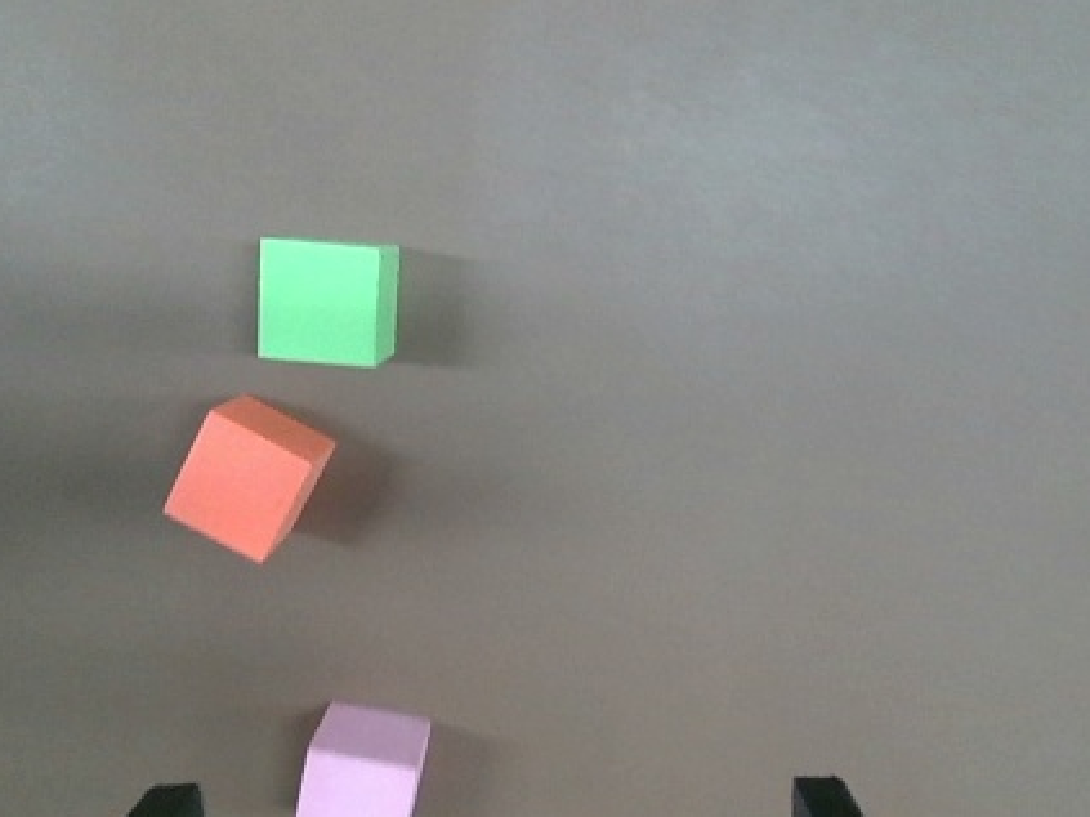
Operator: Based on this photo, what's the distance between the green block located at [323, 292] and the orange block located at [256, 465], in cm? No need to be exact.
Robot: 10 cm.
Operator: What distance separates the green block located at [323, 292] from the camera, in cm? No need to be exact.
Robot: 49 cm.
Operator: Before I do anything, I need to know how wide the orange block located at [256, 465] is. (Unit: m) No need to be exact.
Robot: 0.06 m.
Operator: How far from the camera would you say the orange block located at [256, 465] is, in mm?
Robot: 516 mm.
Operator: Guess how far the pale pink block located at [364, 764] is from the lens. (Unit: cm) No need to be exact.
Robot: 55 cm.
